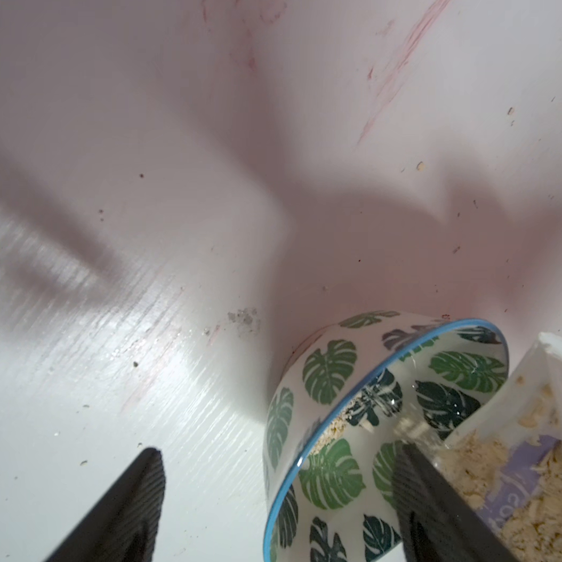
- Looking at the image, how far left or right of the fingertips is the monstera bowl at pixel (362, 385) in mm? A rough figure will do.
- Approximately 25 mm to the right.
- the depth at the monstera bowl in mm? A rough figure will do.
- 106 mm.
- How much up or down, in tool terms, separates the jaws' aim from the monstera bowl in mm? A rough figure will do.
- 10 mm up in the wrist view.
